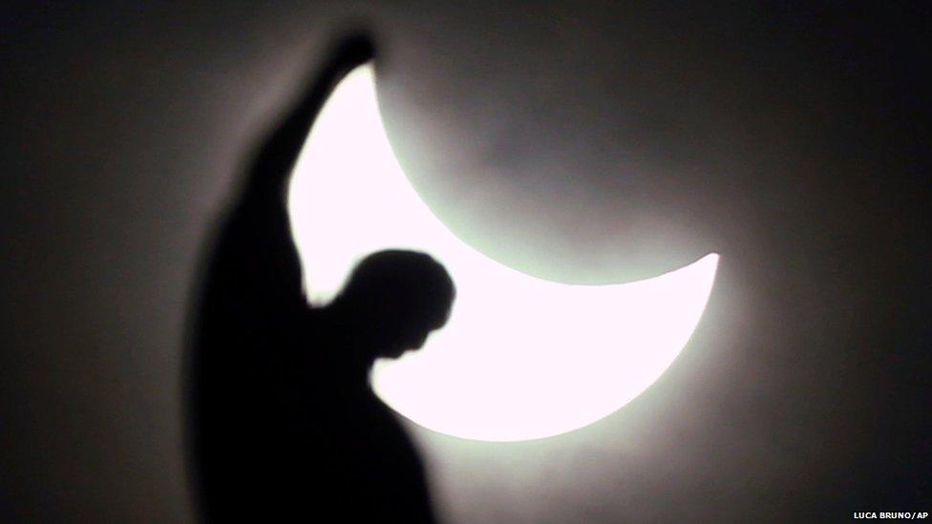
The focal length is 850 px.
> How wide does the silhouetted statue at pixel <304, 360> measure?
About 599 millimetres, judging by the image.
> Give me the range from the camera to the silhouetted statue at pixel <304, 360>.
2001 millimetres, roughly.
